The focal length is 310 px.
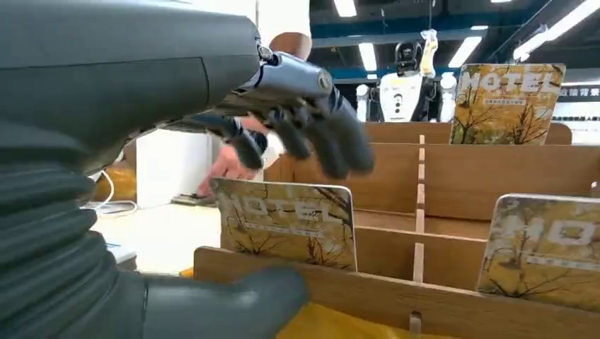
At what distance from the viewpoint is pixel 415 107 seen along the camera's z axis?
2196 mm
